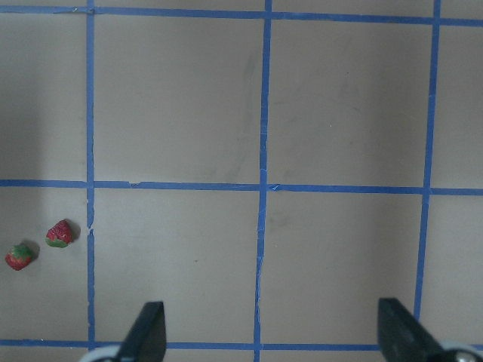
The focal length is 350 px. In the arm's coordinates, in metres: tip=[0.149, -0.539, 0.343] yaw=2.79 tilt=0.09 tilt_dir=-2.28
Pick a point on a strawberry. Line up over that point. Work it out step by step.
Strawberry: pixel (59, 235)
Spot straight below the gripper: (246, 217)
Offset right in the picture ≈ -0.254 m
Offset up in the picture ≈ -0.014 m
Picture right, in the arm's axes = (cos(yaw), sin(yaw)) = (cos(2.79), sin(2.79)) = (-0.939, 0.344)
Picture up, in the arm's axes = (-sin(yaw), cos(yaw)) = (-0.344, -0.939)
Move = offset right · picture right + offset up · picture up = -0.254 · (-0.939, 0.344) + (-0.014) · (-0.344, -0.939) = (0.243, -0.074) m
New position = tip + move = (0.149, -0.539) + (0.243, -0.074) = (0.392, -0.613) m
Length of the move = √(0.243² + (-0.074)²) = 0.254 m
Already lined up (within 0.02 m)? 0.254 ≥ 0.02, so no
